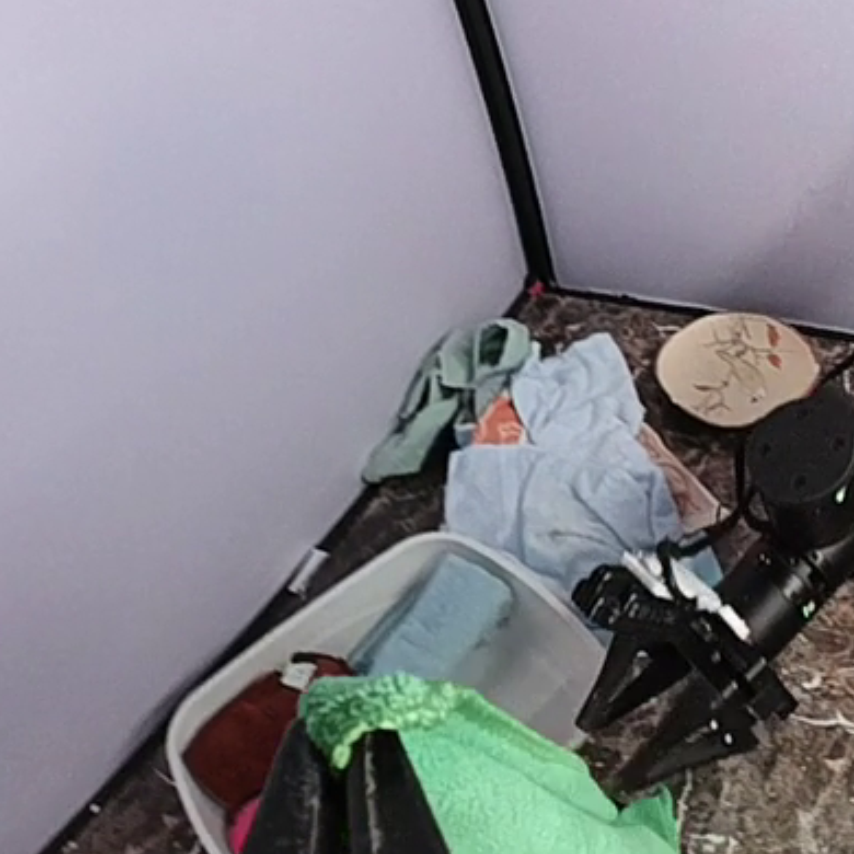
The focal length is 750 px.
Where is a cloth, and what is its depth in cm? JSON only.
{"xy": [574, 498], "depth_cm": 71.8}
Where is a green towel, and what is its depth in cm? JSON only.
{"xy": [515, 802], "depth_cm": 11.6}
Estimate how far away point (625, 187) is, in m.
0.967
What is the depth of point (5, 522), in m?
0.587
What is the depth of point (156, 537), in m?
0.709
